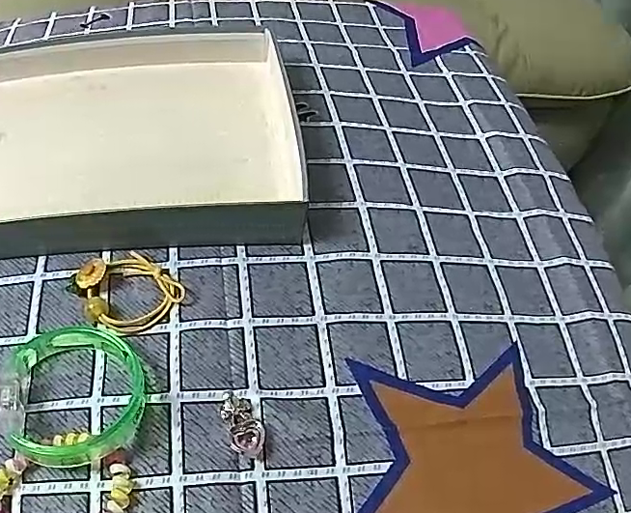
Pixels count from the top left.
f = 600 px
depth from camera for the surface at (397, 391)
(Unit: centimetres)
Along the camera's viewing axis, the surface at (397, 391) is 29.9 cm out.

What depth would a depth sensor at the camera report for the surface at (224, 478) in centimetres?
The surface at (224, 478) lies at roughly 25.5 cm from the camera.

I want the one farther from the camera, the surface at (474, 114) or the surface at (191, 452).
Between the surface at (474, 114) and the surface at (191, 452), the more distant from the lens is the surface at (474, 114).

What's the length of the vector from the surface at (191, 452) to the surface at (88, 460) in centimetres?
In the real scene, the surface at (191, 452) and the surface at (88, 460) are separated by 4.9 cm, point to point.

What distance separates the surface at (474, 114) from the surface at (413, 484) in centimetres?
Measured in 3D, the distance from the surface at (474, 114) to the surface at (413, 484) is 31.9 cm.

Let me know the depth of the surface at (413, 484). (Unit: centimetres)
From where the picture was taken, the surface at (413, 484) is about 26.8 cm away.

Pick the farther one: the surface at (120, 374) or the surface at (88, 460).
Of the surface at (120, 374) and the surface at (88, 460), the camera is farther from the surface at (120, 374).

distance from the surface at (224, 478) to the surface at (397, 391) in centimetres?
A straight line from the surface at (224, 478) to the surface at (397, 391) would be 10.1 cm long.

